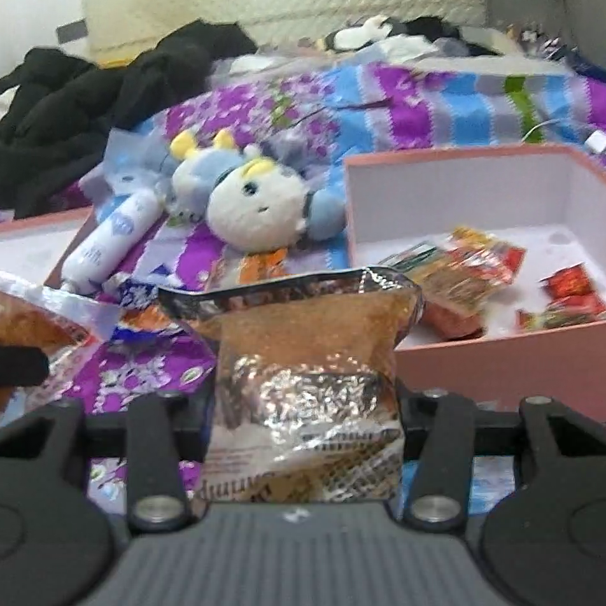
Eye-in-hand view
1. Drawing a vertical line through the plush toy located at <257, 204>, how many of the white bottle located at <94, 261> and the plush toy lie strictly to its left in the picture: one or none?
One.
2. In the camera's image, would moving the plush toy straight to the right head it toward the white bottle located at <94, 261>?
No.
3. To set a cup down as far from the pink box located at <543, 198> as possible, which side of the image should it go on, left or right?
Left.
